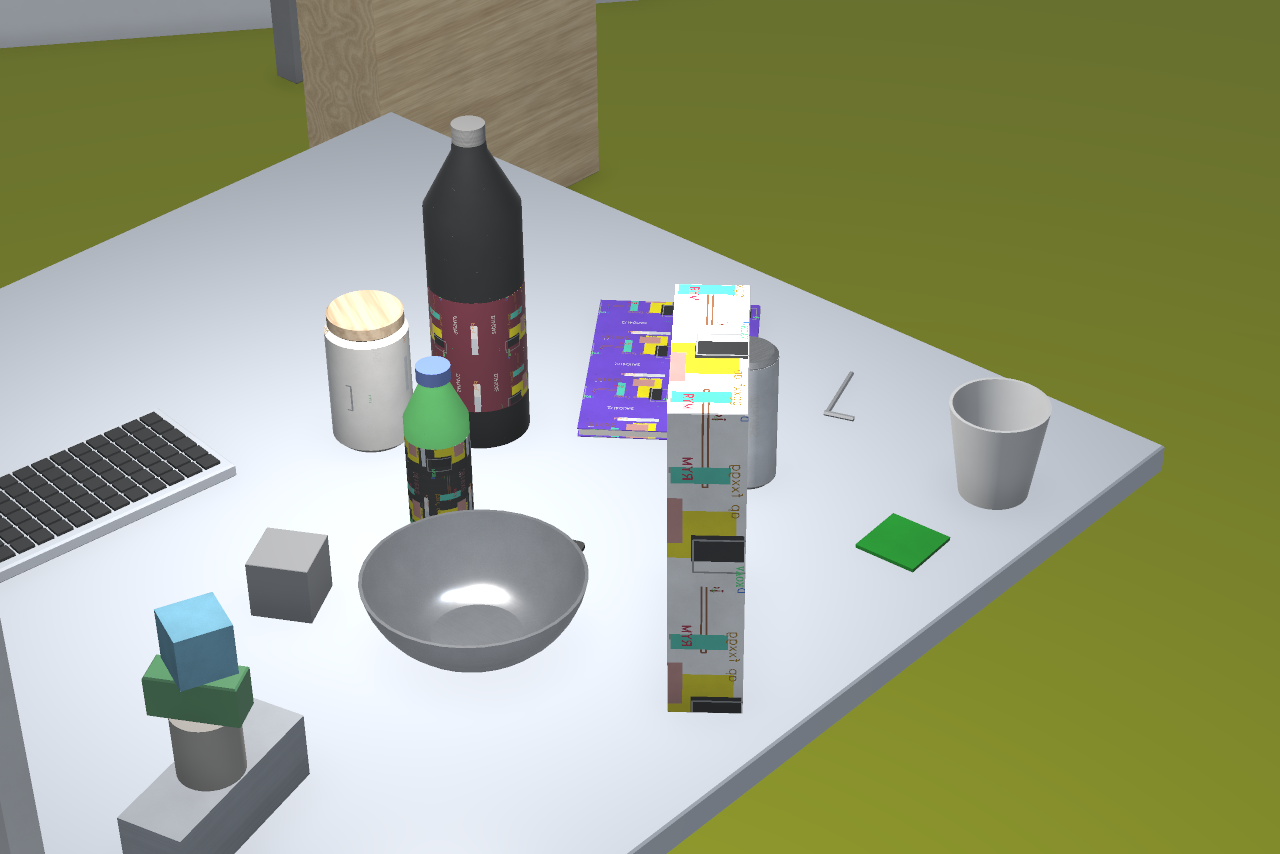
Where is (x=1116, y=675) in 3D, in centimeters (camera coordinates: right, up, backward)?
(60.4, -31.5, -313.0)

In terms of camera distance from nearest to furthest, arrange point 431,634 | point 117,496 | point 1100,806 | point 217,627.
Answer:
point 217,627
point 431,634
point 117,496
point 1100,806

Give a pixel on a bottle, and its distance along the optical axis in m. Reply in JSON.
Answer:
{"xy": [478, 285], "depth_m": 2.183}

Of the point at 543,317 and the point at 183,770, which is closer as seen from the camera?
the point at 183,770

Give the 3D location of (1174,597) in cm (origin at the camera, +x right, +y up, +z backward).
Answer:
(70.7, -22.6, -326.4)

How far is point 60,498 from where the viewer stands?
2186 mm

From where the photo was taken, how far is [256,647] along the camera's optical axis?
6.676ft

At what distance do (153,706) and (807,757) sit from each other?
136.0cm

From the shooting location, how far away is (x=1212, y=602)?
10.677 feet

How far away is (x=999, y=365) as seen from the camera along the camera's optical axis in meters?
3.749

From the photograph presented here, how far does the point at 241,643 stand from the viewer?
6.691 feet

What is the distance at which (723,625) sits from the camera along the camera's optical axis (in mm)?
1911

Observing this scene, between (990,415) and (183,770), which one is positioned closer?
(183,770)

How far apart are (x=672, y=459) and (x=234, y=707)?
366mm

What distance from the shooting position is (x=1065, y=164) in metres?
4.298

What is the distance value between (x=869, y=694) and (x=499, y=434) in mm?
459

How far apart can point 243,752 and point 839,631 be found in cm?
51.9

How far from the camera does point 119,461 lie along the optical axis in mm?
2234

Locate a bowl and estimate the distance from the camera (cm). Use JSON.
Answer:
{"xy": [473, 588], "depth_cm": 208.5}
